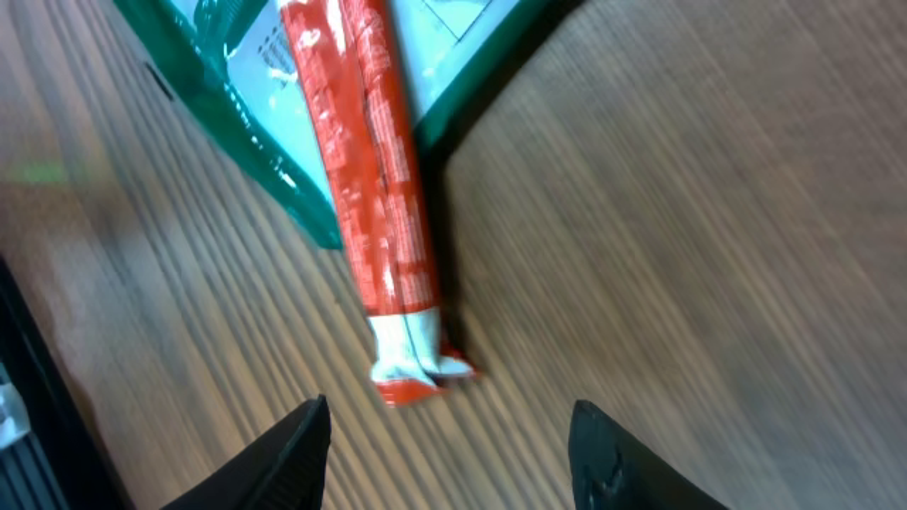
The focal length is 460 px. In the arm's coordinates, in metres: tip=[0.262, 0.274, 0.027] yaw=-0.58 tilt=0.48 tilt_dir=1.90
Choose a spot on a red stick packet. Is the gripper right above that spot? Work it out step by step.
Red stick packet: at (337, 29)
Spot straight below the gripper: (498, 362)
Offset right in the image ≈ -0.040 m
Offset up in the image ≈ 0.089 m
Image right, in the arm's axes = (cos(yaw), sin(yaw)) = (cos(-0.58), sin(-0.58)) = (0.836, -0.548)
Image up, in the arm's axes = (-sin(yaw), cos(yaw)) = (0.548, 0.836)
Move = offset right × image right + offset up × image up = -0.040 × (0.836, -0.548) + 0.089 × (0.548, 0.836) = (0.015, 0.096) m
Target = tip + move = (0.262, 0.274) + (0.015, 0.096) = (0.277, 0.370) m
Length of the move = √(0.015² + 0.096²) = 0.097 m
Lined up (within 0.02 m)? 0.097 ≥ 0.02, so no
